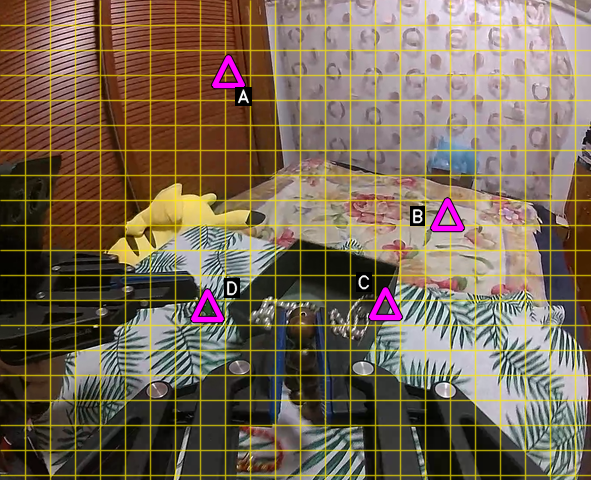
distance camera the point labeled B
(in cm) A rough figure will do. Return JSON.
{"answer_cm": 99}

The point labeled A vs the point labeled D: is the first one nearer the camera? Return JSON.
{"answer": false}

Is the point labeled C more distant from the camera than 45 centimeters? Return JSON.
{"answer": false}

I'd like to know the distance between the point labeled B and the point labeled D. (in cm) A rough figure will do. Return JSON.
{"answer_cm": 106}

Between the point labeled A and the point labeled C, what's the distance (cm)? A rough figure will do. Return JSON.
{"answer_cm": 130}

